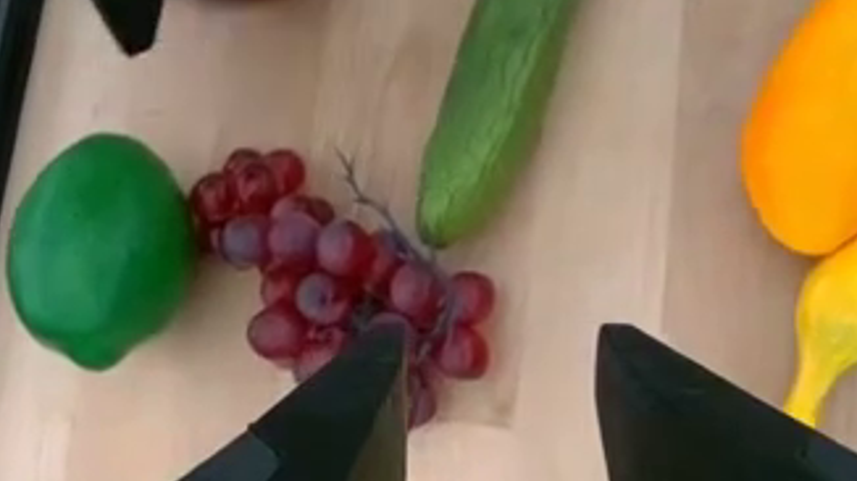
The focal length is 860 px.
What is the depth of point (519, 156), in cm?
29.3
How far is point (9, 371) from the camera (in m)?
0.374
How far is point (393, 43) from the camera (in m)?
0.338
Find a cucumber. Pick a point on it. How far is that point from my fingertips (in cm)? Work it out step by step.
Where the fingertips would meet: pixel (501, 375), depth ~ 11.0 cm
Cucumber: pixel (487, 127), depth ~ 28.2 cm
Ahead = object depth - fingertip depth = 28.2 - 11.0 = 17.2 cm
Right of the fingertips ~ 1.2 cm
Down from the fingertips ~ -5.2 cm
Total distance = sqrt(ahead**2 + right**2 + down**2) = sqrt(17.2**2 + 1.2**2 + (-5.2)**2) = 18.0 cm
